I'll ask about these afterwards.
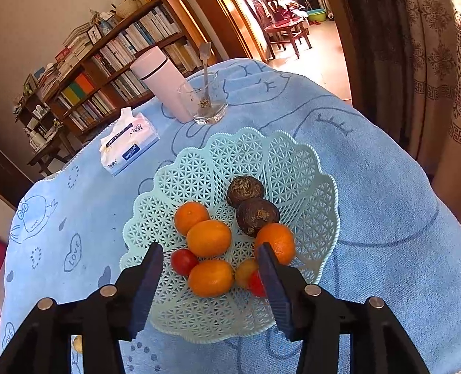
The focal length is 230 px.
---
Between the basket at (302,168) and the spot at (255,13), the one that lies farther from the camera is the spot at (255,13).
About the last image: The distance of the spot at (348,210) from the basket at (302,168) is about 0.059 metres.
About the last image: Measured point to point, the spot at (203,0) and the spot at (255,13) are 1.562 metres apart.
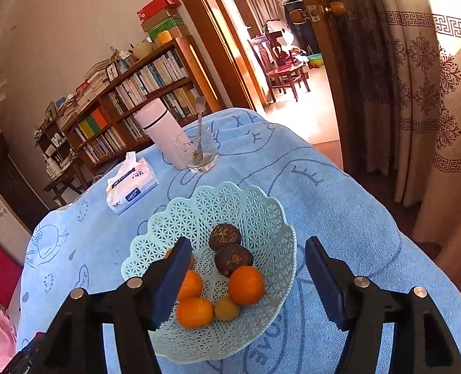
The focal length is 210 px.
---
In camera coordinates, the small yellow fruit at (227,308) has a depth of 0.186 metres.
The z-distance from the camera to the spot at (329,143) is 1.611 metres.
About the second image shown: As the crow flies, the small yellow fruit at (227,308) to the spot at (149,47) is 1.431 metres.
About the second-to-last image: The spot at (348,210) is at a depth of 0.188 metres.
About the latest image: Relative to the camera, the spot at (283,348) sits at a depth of 0.150 metres.
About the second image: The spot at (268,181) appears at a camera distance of 0.308 metres.
